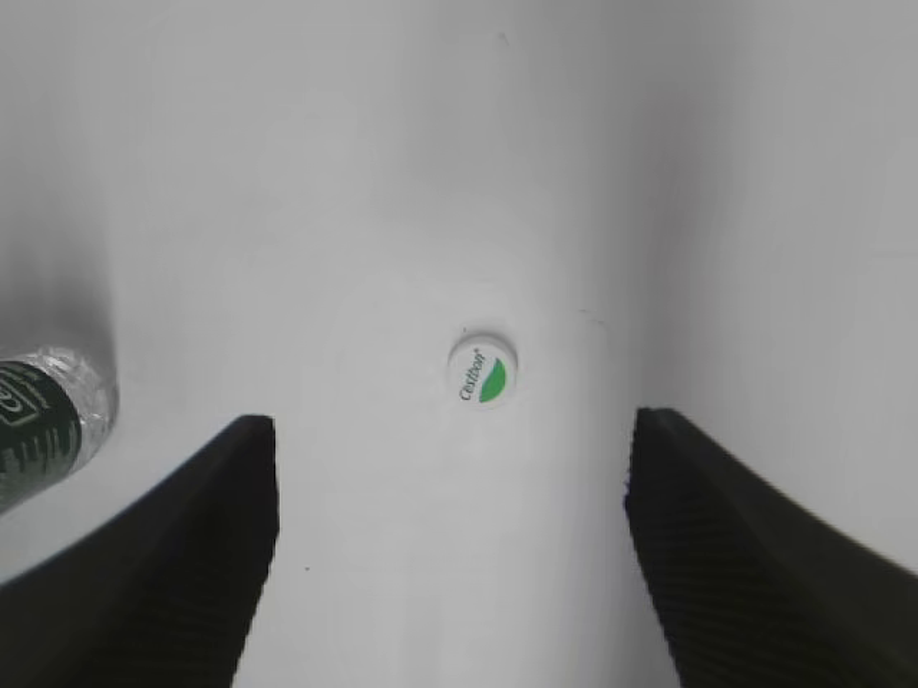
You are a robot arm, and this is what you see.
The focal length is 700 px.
**Question:** What is the fingertip distance to the bottle at pixel (59,402), in cm?
**Answer:** 24.0 centimeters

